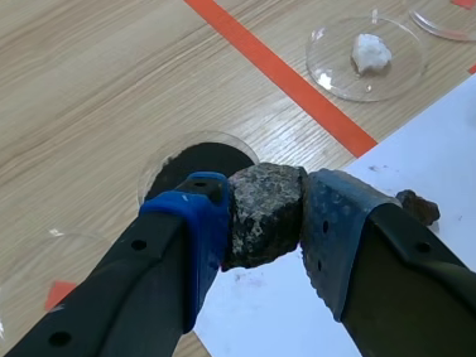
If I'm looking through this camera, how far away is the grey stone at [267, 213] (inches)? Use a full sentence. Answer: Along the camera's viewing axis, the grey stone at [267, 213] is 5.5 in out.
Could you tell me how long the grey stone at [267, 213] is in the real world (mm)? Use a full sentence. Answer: Based on the photo, the length of the grey stone at [267, 213] is estimated at 30 mm.
